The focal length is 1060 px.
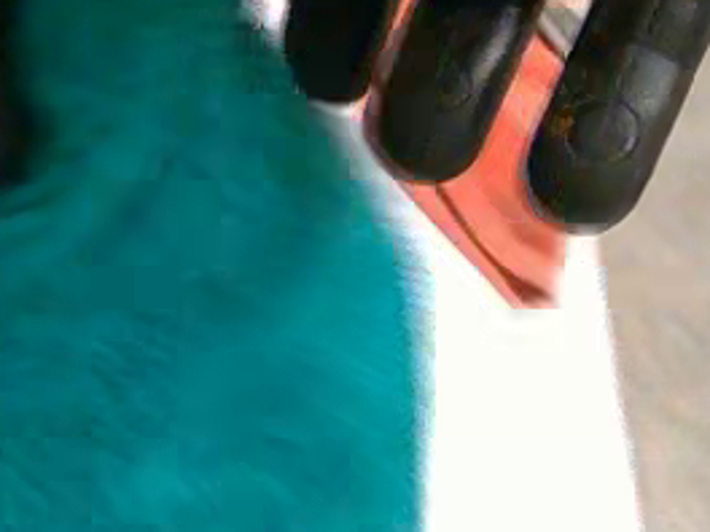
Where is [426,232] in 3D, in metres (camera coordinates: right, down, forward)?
(0.029, -0.014, 0.449)

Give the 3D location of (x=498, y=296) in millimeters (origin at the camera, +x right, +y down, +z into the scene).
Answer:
(68, 14, 521)

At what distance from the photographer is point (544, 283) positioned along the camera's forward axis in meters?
0.512

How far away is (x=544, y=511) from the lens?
0.500m

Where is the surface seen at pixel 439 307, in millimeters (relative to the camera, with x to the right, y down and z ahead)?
(34, 17, 439)

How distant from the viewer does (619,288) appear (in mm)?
773

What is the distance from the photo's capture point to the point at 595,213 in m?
0.123

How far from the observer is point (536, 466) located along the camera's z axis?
1.675ft

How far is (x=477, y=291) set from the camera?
492mm

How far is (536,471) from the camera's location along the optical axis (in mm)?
508

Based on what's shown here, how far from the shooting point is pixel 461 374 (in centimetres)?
44.3

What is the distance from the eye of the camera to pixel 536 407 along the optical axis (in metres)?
0.532
